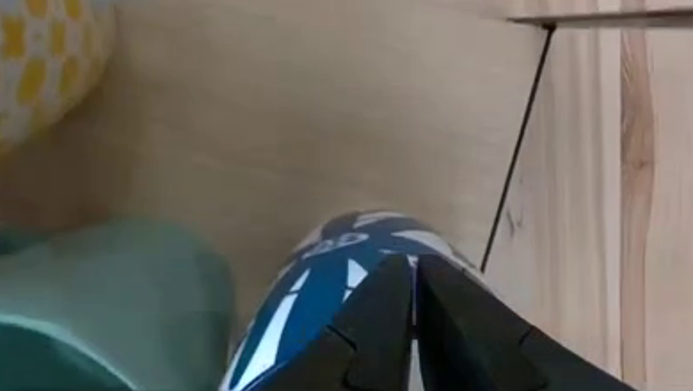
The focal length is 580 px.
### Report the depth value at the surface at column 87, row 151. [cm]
20.5 cm.

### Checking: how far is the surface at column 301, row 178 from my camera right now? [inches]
8.2 in.

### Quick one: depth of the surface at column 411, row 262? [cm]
10.1 cm.

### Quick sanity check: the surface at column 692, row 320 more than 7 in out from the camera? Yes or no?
Yes.

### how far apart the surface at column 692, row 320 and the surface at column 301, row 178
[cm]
20.7 cm.

